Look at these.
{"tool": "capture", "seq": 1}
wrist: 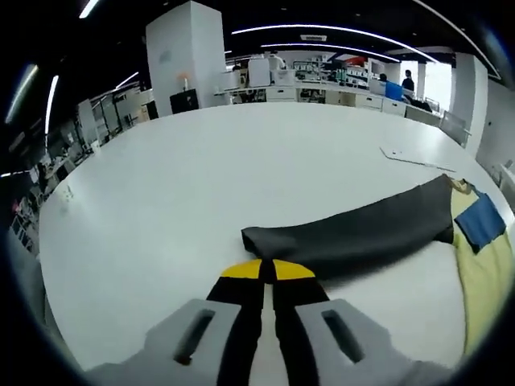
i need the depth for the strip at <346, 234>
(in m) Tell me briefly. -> 0.169 m, roughly.
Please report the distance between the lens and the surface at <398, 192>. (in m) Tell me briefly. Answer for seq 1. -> 0.228 m from the camera.
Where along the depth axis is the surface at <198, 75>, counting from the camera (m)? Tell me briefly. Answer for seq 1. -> Somewhere near 1.865 m.
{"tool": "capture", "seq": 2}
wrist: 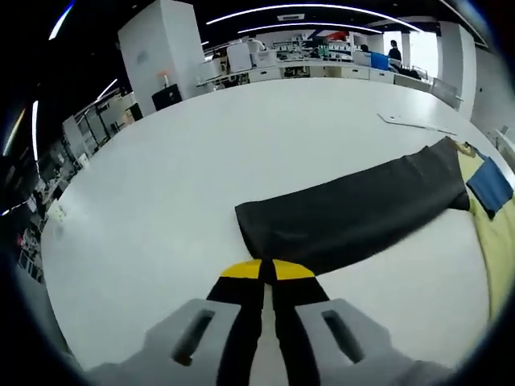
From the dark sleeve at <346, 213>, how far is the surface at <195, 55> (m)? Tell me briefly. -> Roughly 3.083 m in a straight line.
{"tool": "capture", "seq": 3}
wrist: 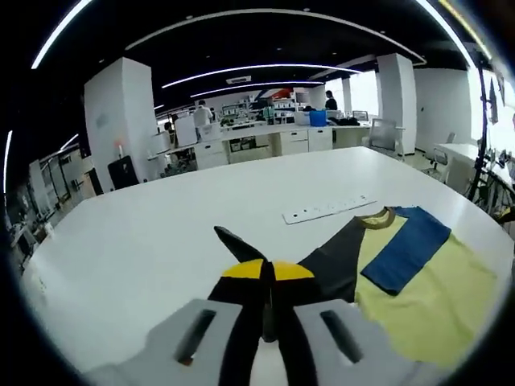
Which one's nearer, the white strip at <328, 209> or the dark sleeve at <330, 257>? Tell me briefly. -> It's the dark sleeve.
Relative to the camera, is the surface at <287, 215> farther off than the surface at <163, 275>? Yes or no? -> Yes
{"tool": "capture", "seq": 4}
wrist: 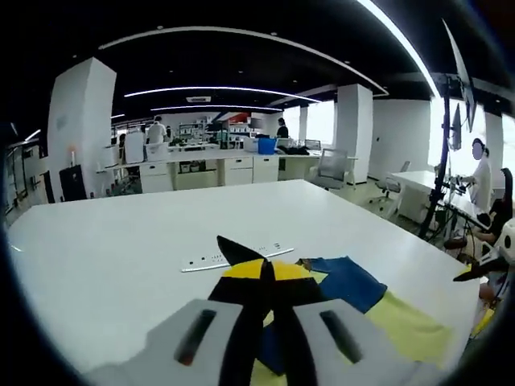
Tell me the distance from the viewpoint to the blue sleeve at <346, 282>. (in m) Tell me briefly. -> Estimated at 0.294 m.
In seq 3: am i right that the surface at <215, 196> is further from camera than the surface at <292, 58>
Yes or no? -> No
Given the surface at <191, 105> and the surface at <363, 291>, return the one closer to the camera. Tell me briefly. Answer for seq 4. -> I'd say the surface at <363, 291>.
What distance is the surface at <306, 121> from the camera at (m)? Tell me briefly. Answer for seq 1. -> Looks like 0.541 m.
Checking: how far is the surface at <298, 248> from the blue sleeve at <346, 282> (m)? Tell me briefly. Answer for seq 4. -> Roughly 0.167 m in a straight line.
